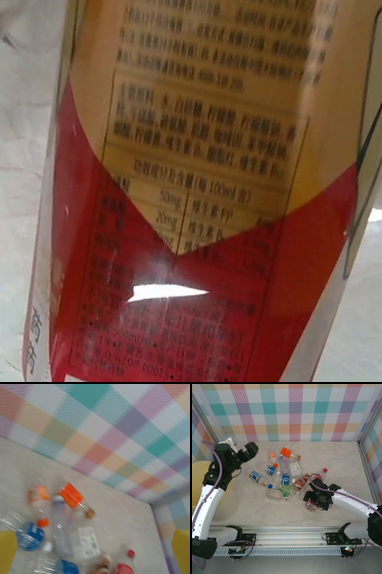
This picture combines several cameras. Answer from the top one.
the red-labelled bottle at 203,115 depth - 7.0 cm.
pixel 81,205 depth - 8.1 cm.
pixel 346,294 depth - 14.7 cm.
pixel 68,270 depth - 8.7 cm.
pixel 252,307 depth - 8.0 cm.
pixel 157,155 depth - 7.3 cm.
